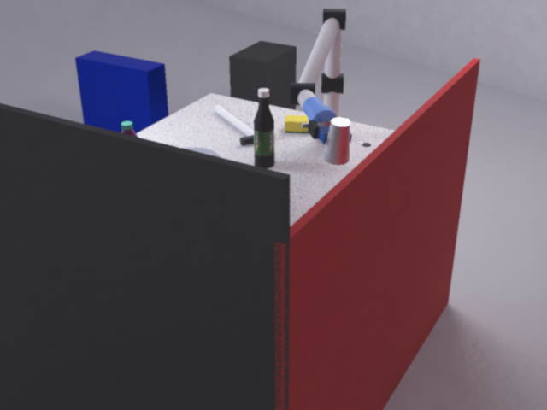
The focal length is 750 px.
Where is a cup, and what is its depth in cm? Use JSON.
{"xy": [338, 142], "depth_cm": 182.7}
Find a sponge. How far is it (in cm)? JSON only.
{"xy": [295, 124], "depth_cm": 240.0}
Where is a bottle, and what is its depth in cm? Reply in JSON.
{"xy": [264, 132], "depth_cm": 213.3}
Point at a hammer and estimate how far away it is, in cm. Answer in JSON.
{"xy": [238, 125], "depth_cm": 242.9}
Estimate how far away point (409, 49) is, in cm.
498.9
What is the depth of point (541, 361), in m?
2.354
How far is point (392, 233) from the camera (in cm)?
184.5
